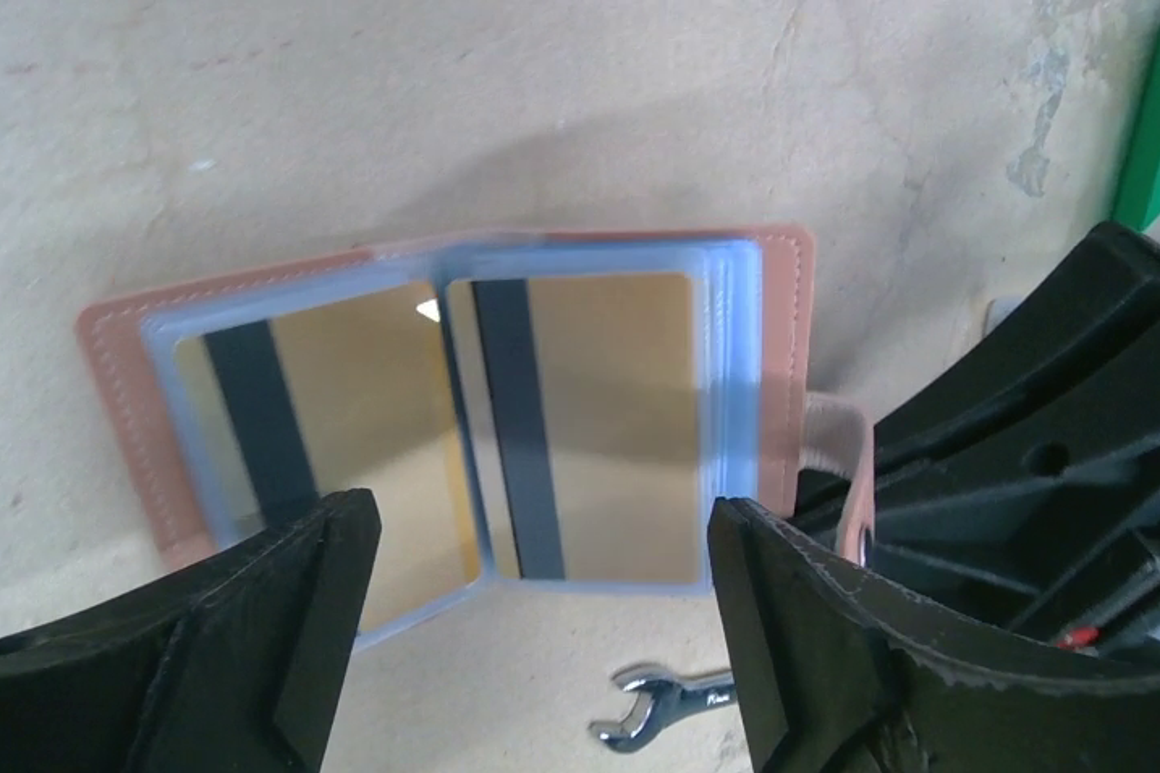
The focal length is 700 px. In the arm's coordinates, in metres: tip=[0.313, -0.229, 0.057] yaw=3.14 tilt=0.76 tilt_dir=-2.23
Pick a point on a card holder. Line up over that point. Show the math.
Card holder: pixel (536, 380)
Spot straight below the gripper: (485, 461)
Offset right in the picture ≈ 0.009 m
Offset up in the picture ≈ 0.022 m
Picture right, in the arm's axes = (cos(yaw), sin(yaw)) = (cos(3.14), sin(3.14)) = (-1.000, 0.002)
Picture up, in the arm's axes = (-sin(yaw), cos(yaw)) = (-0.002, -1.000)
Move = offset right · picture right + offset up · picture up = 0.009 · (-1.000, 0.002) + 0.022 · (-0.002, -1.000) = (-0.009, -0.022) m
Target = tip + move = (0.313, -0.229) + (-0.009, -0.022) = (0.304, -0.251) m
Length of the move = √((-0.009)² + (-0.022)²) = 0.024 m
Lined up before the move (within 0.02 m)? 0.024 ≥ 0.02, so no
